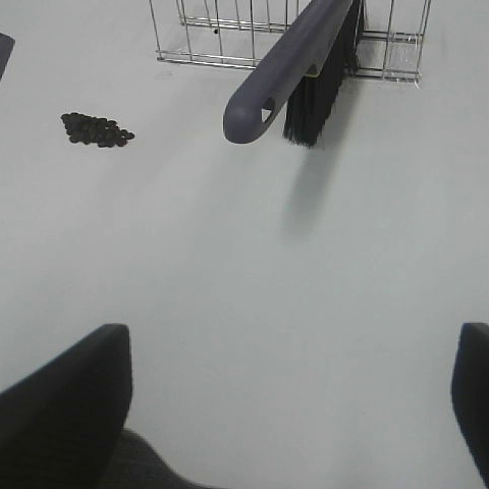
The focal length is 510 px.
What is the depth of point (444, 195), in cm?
47.4
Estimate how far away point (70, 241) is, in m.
0.44
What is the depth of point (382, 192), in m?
0.48
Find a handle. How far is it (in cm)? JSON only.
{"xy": [300, 53], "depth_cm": 40.4}
